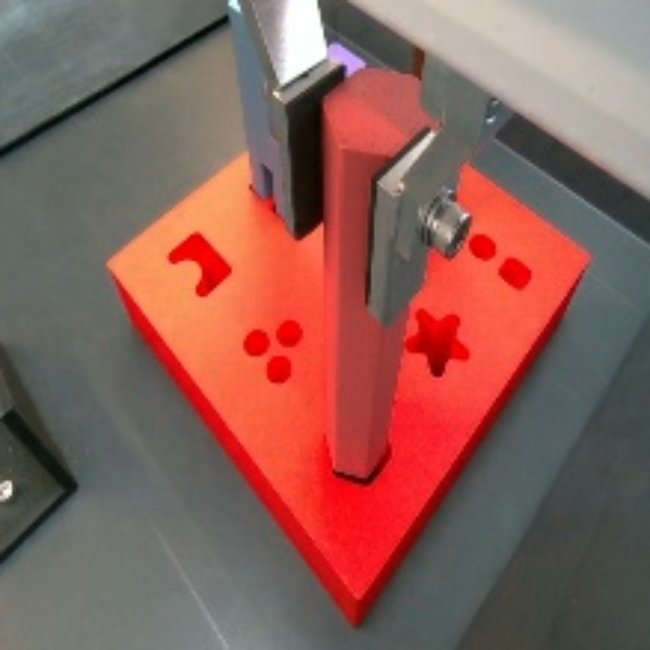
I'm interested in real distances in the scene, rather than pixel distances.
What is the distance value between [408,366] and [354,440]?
0.208 ft

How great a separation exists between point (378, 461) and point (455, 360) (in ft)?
0.227

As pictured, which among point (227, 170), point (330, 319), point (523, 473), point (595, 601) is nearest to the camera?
point (330, 319)

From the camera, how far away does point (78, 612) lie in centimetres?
25.5

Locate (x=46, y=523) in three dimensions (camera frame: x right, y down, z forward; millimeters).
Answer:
(-170, 91, 279)

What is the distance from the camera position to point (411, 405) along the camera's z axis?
0.255m

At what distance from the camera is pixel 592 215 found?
39.3cm

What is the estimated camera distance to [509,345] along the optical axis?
27.2 cm

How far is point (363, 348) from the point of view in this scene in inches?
7.06

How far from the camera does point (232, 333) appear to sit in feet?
0.916

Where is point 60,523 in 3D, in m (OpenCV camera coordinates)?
(-0.161, 0.091, 0.279)

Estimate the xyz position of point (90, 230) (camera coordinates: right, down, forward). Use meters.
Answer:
(-0.199, -0.061, 0.395)

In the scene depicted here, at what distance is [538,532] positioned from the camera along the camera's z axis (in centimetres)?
25.8

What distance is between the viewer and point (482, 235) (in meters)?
0.317

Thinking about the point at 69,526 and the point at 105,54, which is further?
the point at 105,54

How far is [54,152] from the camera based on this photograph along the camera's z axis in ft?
1.458

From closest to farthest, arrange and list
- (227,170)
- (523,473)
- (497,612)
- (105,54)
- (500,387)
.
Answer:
(497,612) → (500,387) → (523,473) → (227,170) → (105,54)

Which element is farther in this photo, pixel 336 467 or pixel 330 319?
pixel 336 467

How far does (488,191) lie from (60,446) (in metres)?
0.323

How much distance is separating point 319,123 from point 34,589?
26.0 cm

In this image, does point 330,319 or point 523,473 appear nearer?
point 330,319

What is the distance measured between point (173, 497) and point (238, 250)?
0.126 metres
